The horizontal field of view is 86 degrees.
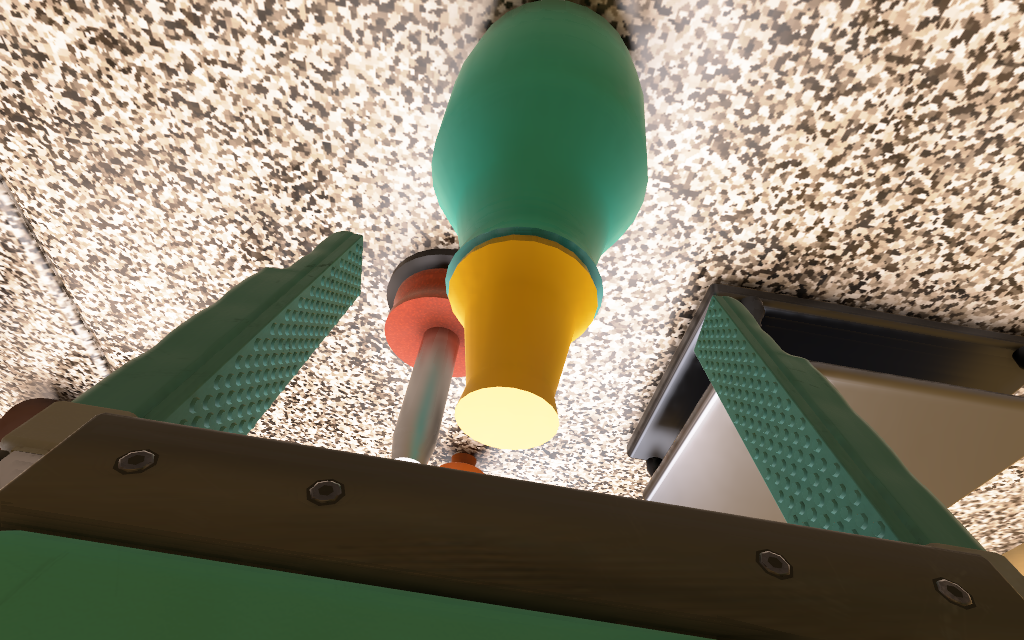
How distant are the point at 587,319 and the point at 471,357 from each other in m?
0.05

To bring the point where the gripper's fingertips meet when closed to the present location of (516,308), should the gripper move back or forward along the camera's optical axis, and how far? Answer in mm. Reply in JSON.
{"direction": "back", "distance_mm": 29}

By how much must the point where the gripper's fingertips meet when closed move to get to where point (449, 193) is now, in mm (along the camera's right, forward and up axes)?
(-36, 39, 47)

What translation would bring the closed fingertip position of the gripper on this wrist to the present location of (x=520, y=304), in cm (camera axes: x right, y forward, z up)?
(-0.5, -2.9, -0.5)

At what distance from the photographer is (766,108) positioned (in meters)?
0.34

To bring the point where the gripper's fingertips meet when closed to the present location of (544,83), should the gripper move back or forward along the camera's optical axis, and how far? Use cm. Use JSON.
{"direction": "forward", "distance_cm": 2.2}

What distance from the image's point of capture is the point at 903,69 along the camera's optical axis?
317 millimetres

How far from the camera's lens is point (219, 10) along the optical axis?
0.33m

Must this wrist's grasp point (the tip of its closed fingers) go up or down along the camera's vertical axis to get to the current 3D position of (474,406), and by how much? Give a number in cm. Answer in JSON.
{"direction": "down", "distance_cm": 3.5}

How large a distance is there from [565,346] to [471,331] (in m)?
0.03

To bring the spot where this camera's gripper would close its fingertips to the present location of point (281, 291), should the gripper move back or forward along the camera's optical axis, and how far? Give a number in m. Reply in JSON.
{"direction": "back", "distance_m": 0.063}

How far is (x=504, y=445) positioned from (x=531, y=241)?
0.224ft

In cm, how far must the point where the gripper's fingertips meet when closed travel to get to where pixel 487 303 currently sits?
3.0

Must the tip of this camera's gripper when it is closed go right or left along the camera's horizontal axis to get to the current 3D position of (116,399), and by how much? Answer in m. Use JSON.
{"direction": "left", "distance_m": 0.077}

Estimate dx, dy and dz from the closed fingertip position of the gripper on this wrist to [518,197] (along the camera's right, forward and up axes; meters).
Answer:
(-0.006, 0.000, 0.036)

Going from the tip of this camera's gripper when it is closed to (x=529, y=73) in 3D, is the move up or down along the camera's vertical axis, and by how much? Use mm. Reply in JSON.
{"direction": "up", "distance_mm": 94}

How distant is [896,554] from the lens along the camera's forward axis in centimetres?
7.7

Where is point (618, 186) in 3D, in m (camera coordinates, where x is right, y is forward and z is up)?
(0.045, 0.237, 0.057)

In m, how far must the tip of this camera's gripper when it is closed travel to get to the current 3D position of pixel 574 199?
0.04

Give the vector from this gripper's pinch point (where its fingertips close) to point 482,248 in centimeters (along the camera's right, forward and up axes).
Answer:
(-1.8, -1.6, 1.5)
